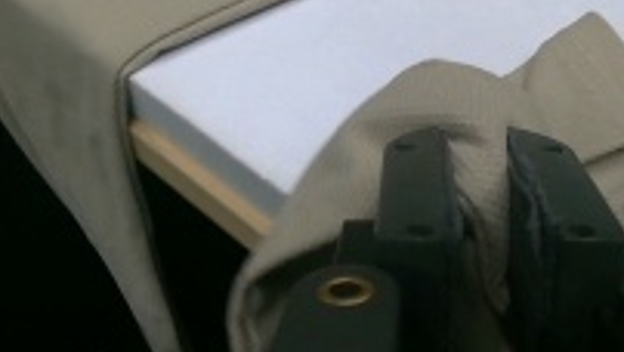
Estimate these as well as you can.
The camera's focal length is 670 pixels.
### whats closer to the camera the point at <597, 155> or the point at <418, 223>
The point at <418, 223>.

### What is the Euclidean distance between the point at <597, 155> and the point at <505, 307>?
3.2 in.

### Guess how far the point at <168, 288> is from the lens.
9.1 in.

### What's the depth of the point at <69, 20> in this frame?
8.3 in.

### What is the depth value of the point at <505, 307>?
3.6 in.

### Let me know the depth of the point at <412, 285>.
3.1 in.

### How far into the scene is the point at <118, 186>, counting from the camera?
8.5 in.

